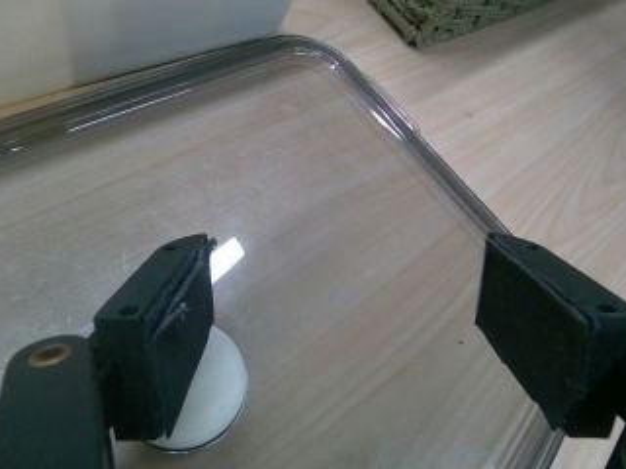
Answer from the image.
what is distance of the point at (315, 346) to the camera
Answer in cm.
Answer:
14.2 centimeters.
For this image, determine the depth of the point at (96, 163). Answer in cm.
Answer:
14.3 centimeters.
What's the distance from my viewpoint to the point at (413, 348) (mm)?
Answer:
156 millimeters.
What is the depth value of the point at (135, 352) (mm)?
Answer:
63 millimeters.
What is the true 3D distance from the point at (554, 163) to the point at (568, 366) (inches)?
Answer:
8.2 inches.
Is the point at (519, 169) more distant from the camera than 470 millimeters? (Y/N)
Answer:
N.
